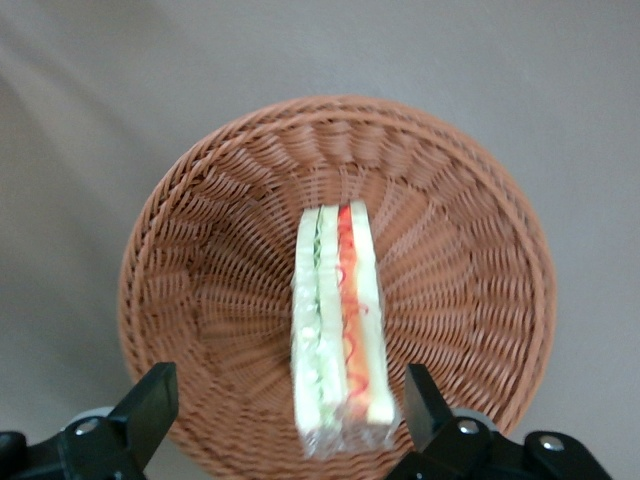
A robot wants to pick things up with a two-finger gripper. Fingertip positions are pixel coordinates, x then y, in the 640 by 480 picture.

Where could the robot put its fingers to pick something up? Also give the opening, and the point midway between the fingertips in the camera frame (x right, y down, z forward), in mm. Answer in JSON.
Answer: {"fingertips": [[263, 387], [423, 384]], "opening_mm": 87, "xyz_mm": [11, 76, 211]}

